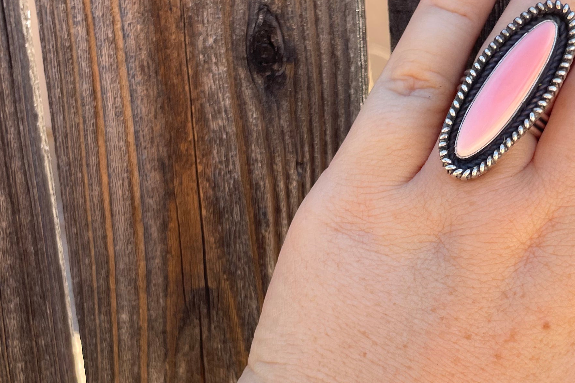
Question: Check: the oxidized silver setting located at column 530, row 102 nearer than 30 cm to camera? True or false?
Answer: True

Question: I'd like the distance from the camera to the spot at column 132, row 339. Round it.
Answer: 30 cm

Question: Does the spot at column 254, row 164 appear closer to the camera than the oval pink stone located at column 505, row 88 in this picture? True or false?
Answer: False

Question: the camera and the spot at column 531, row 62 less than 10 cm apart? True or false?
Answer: False

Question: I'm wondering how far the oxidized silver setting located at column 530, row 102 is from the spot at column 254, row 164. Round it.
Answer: 9 cm

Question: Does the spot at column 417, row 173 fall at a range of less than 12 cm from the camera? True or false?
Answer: False

